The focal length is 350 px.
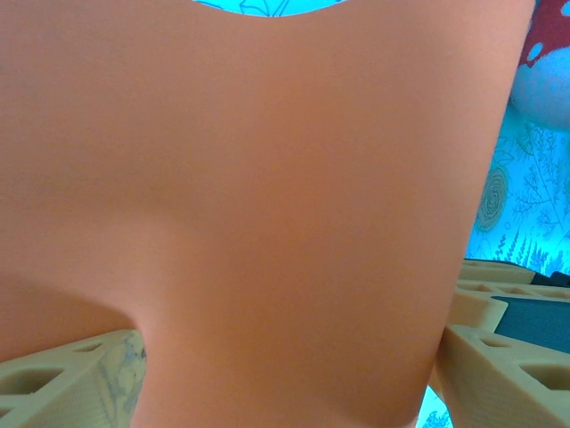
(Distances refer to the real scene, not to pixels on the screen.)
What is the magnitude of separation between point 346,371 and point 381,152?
60 millimetres

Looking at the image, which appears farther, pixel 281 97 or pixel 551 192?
pixel 551 192

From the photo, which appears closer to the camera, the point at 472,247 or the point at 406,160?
the point at 406,160

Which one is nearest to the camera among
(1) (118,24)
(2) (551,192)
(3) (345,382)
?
(1) (118,24)

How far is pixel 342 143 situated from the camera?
0.095m

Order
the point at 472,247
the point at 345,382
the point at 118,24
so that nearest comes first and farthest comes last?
the point at 118,24 → the point at 345,382 → the point at 472,247

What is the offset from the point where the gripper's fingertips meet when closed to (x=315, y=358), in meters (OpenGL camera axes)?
(0.008, -0.005, -0.003)

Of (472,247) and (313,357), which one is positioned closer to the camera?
(313,357)

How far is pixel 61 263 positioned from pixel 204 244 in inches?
1.30

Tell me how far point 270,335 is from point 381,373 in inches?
1.28

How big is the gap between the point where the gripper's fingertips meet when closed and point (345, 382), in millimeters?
20

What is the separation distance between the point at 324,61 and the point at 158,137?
4.8cm

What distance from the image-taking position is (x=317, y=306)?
0.315ft

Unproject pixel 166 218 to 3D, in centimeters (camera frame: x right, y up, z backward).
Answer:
(-2.9, -0.1, -8.9)

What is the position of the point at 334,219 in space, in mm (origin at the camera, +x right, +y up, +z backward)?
(14, -2, -95)

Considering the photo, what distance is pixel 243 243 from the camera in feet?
0.314

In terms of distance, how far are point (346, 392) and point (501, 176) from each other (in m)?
0.173

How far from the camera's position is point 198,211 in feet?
0.302

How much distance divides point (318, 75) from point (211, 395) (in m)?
0.093

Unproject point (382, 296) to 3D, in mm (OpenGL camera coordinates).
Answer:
(28, -22, -95)

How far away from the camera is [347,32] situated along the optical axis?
92 millimetres

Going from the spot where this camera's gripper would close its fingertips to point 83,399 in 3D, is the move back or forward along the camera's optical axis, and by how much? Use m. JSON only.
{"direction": "back", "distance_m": 0.025}

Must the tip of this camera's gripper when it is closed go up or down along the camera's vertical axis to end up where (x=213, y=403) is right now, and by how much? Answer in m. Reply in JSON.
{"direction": "down", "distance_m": 0.018}

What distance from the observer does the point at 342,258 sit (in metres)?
0.095

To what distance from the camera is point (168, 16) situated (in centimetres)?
8.2

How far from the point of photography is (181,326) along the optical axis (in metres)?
0.095

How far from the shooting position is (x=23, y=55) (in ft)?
0.224
